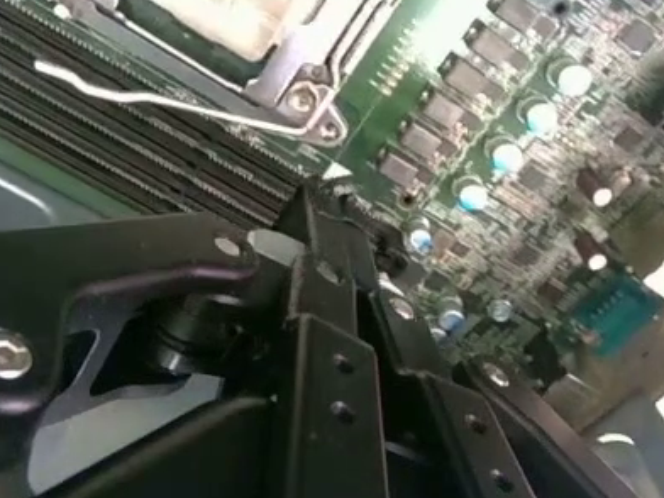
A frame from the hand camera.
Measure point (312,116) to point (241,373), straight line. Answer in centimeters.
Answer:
10 cm
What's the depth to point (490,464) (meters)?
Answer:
0.09 m
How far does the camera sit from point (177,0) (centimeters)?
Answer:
17 cm
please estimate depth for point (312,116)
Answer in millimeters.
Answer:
190 mm
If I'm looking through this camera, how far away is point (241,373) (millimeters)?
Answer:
109 mm
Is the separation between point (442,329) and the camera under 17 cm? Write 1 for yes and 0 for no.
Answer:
0
